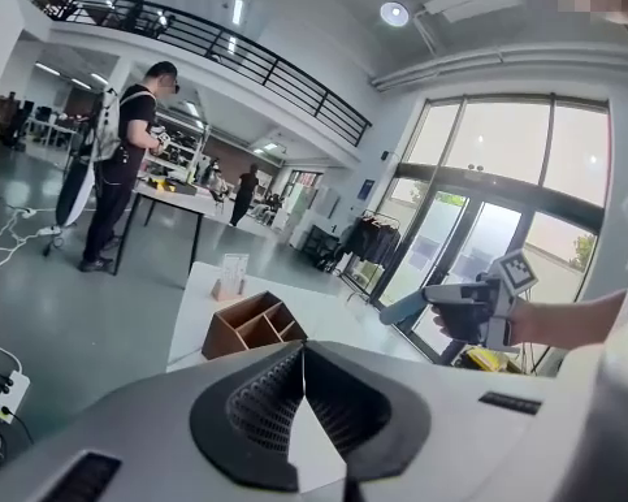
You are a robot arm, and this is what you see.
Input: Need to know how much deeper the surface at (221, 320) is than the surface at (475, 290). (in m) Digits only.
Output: 0.06
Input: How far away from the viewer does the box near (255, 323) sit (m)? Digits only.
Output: 0.39
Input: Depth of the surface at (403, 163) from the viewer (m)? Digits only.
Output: 3.72
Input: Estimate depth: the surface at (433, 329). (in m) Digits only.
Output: 2.60
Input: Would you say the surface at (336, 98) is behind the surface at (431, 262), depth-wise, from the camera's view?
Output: yes
